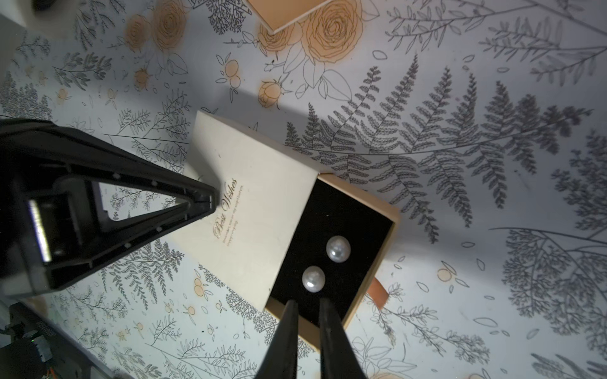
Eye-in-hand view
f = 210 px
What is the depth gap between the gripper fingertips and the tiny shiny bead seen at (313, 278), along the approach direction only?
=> About 1.0 inches.
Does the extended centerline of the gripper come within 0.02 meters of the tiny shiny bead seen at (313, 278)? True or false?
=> True.
